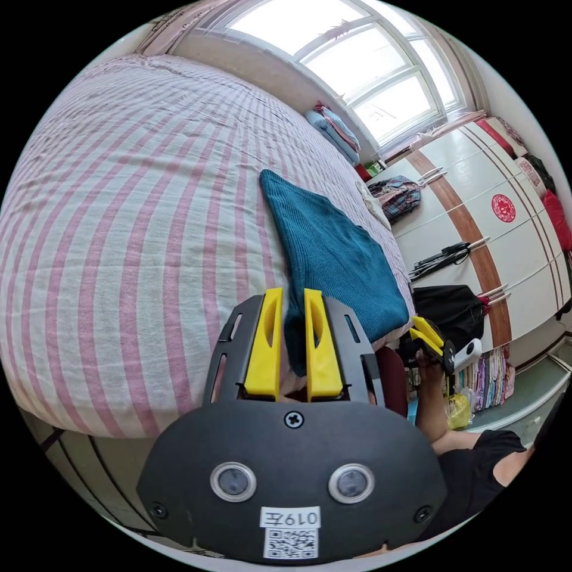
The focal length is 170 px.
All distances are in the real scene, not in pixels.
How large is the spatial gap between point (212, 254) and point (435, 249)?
2.557m

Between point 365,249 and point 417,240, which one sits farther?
point 417,240

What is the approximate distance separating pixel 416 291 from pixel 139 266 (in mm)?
2364

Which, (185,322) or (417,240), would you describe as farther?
(417,240)

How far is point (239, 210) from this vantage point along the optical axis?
272mm

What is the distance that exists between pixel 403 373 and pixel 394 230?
229.7cm

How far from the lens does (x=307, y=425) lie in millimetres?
46

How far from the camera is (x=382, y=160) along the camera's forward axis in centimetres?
231.0

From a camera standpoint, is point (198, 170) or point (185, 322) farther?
point (198, 170)

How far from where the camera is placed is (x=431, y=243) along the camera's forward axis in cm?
170.8

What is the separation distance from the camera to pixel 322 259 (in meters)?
0.351

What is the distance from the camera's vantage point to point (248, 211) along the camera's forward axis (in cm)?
29.0

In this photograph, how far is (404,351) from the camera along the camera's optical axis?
1712mm

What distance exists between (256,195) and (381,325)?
1.353 feet

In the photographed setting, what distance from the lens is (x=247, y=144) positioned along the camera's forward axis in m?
0.379

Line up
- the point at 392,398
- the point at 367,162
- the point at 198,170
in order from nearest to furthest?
the point at 198,170, the point at 392,398, the point at 367,162

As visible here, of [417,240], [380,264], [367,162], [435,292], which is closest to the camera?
[380,264]

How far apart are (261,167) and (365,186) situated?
1.688 m

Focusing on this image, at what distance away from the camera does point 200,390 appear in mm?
148

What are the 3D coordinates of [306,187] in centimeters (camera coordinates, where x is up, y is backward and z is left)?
(32.7, -48.3, -5.9)

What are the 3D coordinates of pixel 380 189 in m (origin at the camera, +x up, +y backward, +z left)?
(1.492, -2.031, -1.379)

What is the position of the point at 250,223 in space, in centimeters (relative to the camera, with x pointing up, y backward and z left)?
(11.5, -27.8, 6.6)

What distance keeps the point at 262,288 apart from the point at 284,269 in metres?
0.063
